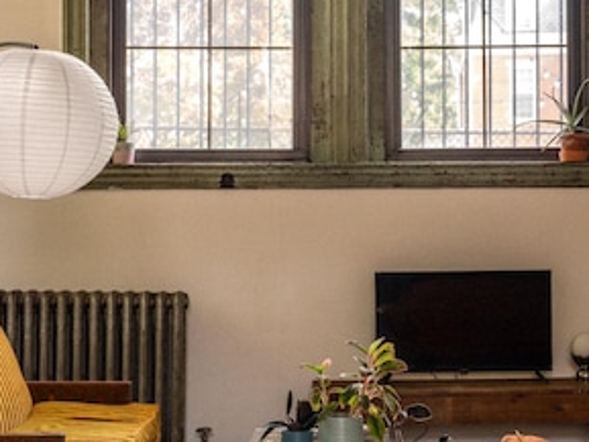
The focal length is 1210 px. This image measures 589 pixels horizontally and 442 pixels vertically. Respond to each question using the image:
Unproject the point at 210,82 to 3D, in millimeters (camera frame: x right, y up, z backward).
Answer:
(-471, 783, -6871)

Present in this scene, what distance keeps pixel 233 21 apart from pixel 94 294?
1.72m

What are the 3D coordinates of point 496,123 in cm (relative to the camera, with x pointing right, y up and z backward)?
(114, 55, -684)

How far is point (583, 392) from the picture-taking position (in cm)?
614

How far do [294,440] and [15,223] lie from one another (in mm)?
2742

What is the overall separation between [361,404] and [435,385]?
2.06m

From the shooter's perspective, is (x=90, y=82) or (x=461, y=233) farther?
(x=461, y=233)

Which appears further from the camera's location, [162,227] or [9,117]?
[162,227]

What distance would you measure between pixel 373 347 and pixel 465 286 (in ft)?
7.51

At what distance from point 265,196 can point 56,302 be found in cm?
126

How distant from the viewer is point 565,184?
6624mm

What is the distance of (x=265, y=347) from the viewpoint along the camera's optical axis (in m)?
6.66

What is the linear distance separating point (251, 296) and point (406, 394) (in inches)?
42.5

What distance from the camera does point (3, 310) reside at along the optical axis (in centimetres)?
654

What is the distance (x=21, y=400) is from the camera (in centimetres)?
542

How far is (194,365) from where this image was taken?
667 cm

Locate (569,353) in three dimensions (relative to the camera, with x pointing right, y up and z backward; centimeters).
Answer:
(151, -73, -659)

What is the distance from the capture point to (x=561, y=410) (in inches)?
241

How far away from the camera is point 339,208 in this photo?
21.9 feet

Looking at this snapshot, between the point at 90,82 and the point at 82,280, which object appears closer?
the point at 90,82

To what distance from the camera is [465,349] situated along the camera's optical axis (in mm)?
6513
